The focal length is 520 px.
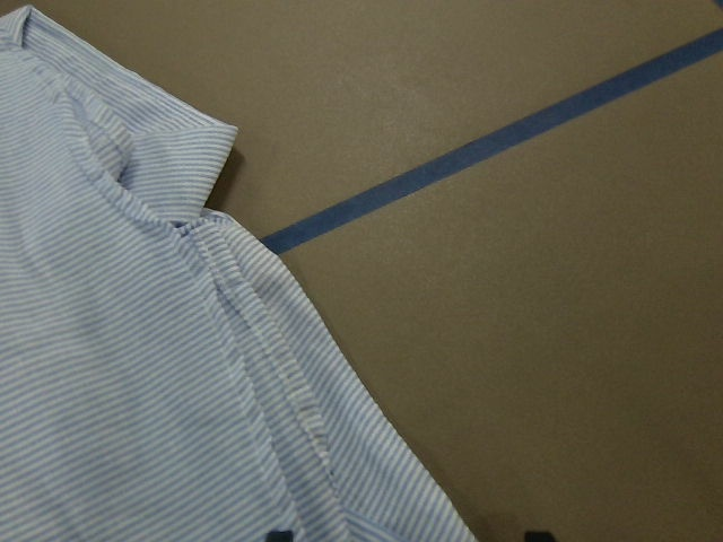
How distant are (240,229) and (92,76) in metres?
0.129

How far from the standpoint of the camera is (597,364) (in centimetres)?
17.2

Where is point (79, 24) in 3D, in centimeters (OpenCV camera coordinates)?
(-15.3, -13.2, 28.1)

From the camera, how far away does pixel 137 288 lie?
188mm

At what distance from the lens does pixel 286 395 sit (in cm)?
17.3

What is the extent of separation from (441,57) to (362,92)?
1.53 inches

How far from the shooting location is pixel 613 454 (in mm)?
161

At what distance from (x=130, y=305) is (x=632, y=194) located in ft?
0.616

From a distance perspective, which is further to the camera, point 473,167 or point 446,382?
point 473,167

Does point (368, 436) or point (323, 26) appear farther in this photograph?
point (323, 26)

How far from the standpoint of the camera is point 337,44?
246 millimetres

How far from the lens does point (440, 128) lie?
0.716 feet

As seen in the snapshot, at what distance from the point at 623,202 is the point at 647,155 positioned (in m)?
0.024

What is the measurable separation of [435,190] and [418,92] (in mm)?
51

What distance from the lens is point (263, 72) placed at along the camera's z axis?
0.806 ft

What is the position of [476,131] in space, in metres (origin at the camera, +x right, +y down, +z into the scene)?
(0.047, -0.057, 0.215)

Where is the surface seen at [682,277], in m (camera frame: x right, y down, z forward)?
(0.110, 0.003, 0.179)

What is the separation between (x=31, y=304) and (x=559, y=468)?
0.621 ft

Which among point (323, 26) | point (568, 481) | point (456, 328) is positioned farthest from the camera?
point (323, 26)

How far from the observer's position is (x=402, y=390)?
0.584 ft

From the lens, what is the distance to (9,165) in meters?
0.219

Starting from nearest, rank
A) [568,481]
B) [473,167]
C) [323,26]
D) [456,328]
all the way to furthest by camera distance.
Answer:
[568,481], [456,328], [473,167], [323,26]

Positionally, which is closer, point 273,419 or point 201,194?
point 273,419
